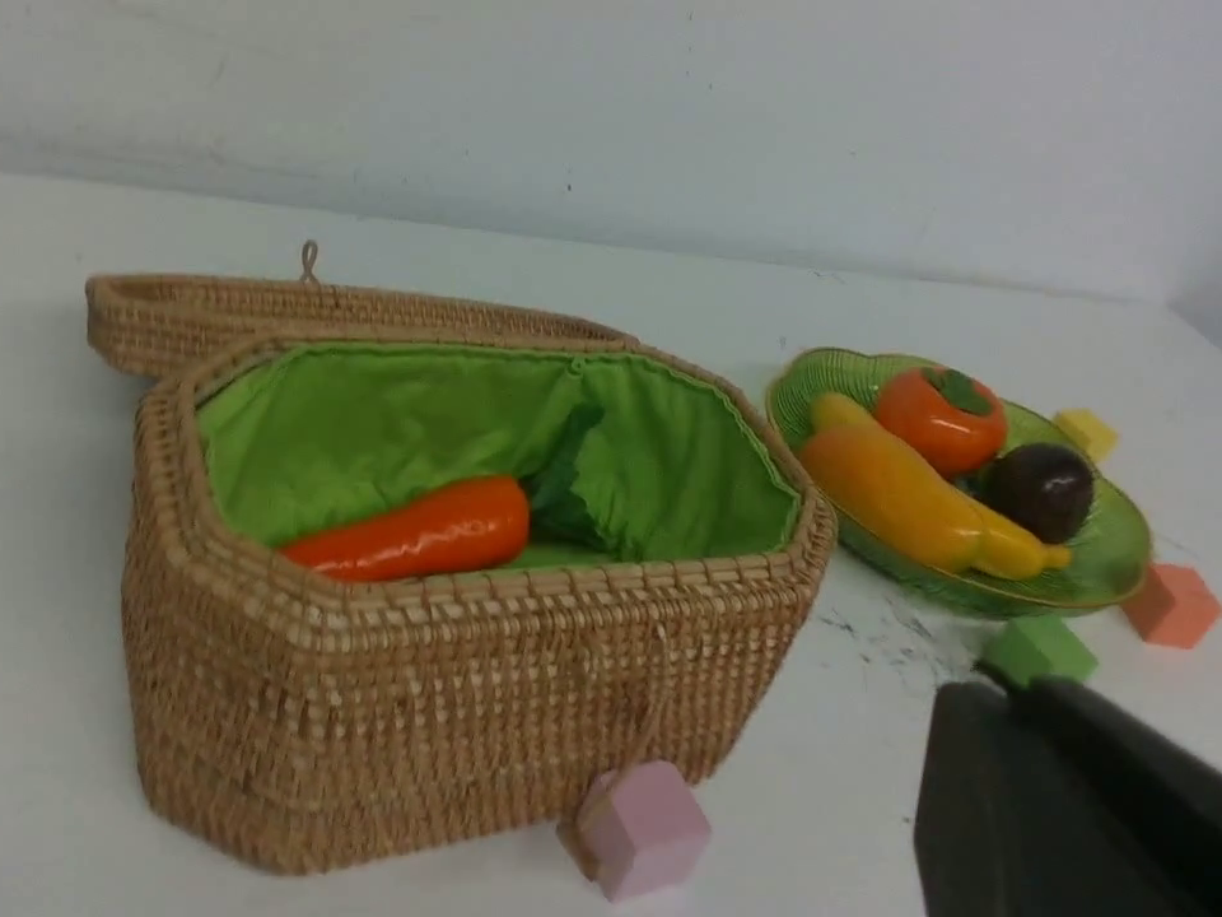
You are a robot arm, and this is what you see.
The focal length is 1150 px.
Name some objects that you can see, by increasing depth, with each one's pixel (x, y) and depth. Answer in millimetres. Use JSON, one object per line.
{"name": "brown wicker basket", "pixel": [289, 718], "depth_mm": 378}
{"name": "pink block", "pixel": [651, 833], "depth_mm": 439}
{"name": "orange carrot", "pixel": [485, 521], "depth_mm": 510}
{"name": "wicker basket lid", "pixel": [147, 325], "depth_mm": 520}
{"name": "green block", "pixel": [1024, 650], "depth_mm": 611}
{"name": "yellow squash", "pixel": [873, 475], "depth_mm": 663}
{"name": "orange block", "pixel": [1174, 608], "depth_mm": 675}
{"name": "dark green vegetable", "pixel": [1046, 489], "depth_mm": 696}
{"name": "green plate", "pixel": [1111, 550], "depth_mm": 724}
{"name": "orange persimmon", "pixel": [957, 424], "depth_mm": 726}
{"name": "yellow block", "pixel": [1090, 433], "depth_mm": 826}

